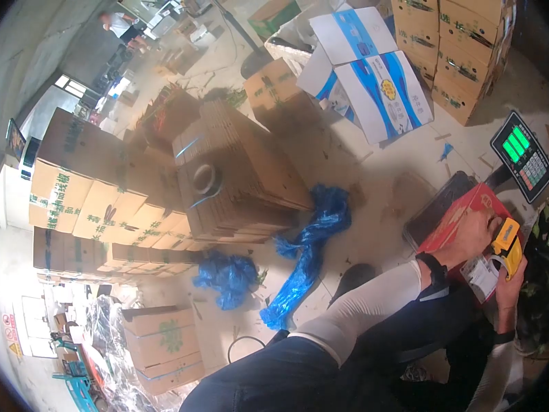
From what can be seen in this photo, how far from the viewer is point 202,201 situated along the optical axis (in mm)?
637

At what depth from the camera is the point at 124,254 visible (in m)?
0.705

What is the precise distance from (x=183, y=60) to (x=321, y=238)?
2341 mm

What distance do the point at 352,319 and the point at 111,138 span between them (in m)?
0.737

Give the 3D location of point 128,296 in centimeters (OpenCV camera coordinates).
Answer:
(-127.3, 81.5, 140.5)

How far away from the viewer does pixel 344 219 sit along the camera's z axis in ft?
2.495

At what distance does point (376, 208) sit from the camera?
0.750 meters

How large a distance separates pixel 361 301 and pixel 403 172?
2.076ft

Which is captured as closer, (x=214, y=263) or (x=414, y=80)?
(x=414, y=80)

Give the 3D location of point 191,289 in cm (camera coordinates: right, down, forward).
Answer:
(-48.7, 50.2, 111.8)

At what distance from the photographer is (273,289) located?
88.6cm

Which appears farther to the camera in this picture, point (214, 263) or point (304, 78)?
point (214, 263)

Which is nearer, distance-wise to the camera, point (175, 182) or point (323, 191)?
point (175, 182)

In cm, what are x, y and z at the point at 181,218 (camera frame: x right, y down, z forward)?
(-33.1, 4.8, 69.9)

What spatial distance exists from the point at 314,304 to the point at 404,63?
111.0cm

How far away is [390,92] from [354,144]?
291mm

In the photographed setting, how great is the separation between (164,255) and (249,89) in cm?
86.1

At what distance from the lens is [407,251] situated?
672 millimetres

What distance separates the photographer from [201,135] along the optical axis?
0.731 meters

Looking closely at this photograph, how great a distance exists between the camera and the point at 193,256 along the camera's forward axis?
109.4 cm

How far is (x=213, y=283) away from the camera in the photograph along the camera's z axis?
0.926 m
